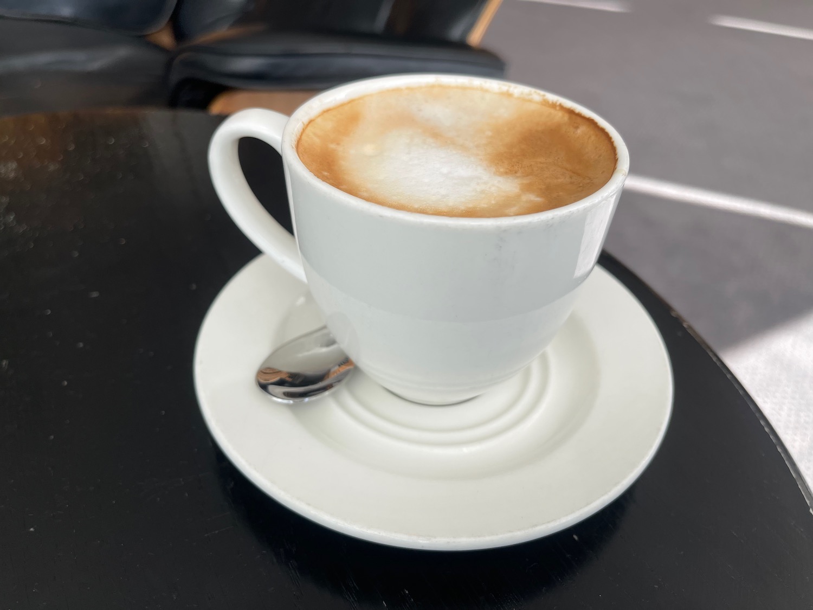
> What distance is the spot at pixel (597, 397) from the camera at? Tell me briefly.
Around 27.3cm.
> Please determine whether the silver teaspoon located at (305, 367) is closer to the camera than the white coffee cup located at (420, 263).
no
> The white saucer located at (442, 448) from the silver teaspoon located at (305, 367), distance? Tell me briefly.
5.2cm
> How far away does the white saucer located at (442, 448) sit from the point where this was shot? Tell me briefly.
The white saucer located at (442, 448) sits about 26.4cm away.
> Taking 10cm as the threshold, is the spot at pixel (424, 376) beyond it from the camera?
yes
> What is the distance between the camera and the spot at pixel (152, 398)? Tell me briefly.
It's roughly 28.6cm from the lens.
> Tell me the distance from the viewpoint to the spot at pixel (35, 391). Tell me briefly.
Roughly 28.7cm from the viewpoint.
